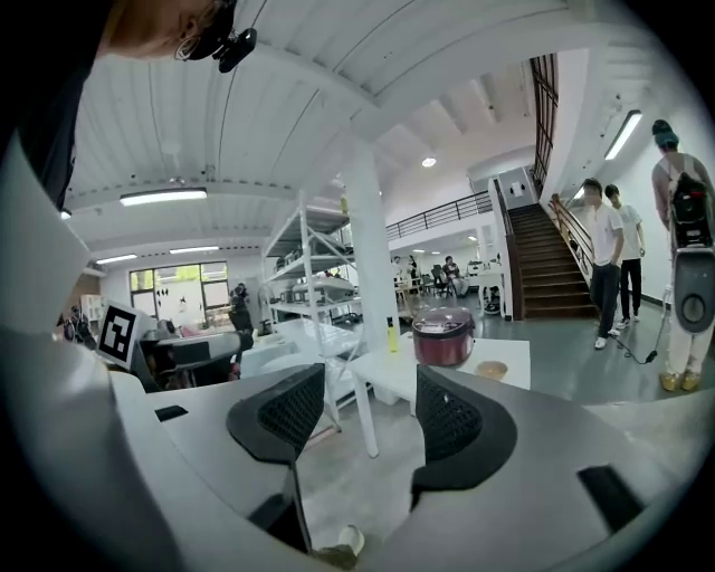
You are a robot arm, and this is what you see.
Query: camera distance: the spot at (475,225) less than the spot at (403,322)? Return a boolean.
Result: False
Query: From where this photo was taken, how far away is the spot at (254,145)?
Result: Approximately 1.36 m.
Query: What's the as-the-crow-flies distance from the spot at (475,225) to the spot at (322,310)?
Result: Approximately 6.44 m.
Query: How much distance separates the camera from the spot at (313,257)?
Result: Approximately 1.32 m.
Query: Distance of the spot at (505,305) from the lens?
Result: Approximately 2.26 m.
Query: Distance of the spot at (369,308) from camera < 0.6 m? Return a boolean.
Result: False
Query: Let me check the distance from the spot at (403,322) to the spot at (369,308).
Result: Approximately 1.80 m.
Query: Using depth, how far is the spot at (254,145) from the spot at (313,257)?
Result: Approximately 1.58 m.
